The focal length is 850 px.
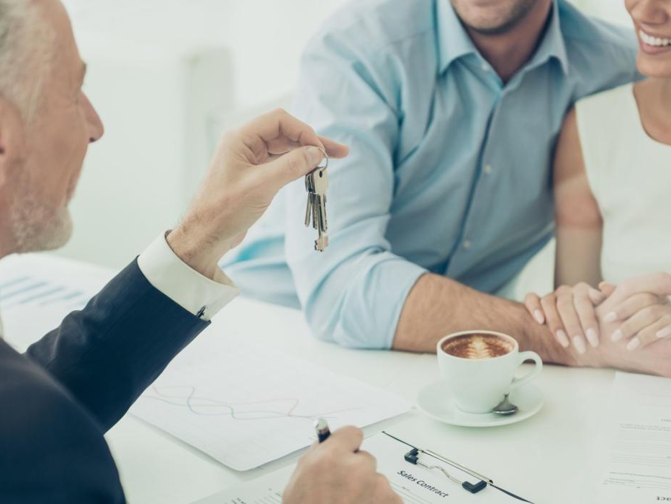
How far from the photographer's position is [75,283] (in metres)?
1.34

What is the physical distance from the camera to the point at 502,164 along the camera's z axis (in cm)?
140

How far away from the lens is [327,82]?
1.31 metres

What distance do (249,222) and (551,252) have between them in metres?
0.71

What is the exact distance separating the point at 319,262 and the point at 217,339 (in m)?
0.19

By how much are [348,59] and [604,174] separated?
44 cm

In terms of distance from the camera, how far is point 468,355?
35.6 inches

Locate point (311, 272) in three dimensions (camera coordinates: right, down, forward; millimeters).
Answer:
(-35, 29, 1227)

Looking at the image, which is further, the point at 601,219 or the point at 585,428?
the point at 601,219

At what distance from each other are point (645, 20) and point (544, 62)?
0.69 feet

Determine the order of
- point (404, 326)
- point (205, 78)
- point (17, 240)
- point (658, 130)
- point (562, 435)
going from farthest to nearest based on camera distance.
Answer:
point (205, 78), point (658, 130), point (404, 326), point (562, 435), point (17, 240)

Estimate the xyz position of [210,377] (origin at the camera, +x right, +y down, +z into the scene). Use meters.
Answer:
(-0.15, 0.15, 1.00)

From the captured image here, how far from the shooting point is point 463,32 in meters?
1.34

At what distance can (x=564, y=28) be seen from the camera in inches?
57.7

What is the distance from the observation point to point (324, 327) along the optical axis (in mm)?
1132

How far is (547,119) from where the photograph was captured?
1.39 m

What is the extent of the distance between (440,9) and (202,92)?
25.1 inches

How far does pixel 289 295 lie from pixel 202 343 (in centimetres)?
42

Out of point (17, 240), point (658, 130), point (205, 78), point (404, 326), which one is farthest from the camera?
point (205, 78)

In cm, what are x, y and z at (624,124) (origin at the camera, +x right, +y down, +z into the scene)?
(46, -20, 135)

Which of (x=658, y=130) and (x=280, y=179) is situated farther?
(x=658, y=130)

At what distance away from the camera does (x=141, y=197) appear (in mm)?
1879

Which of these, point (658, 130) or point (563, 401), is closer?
point (563, 401)
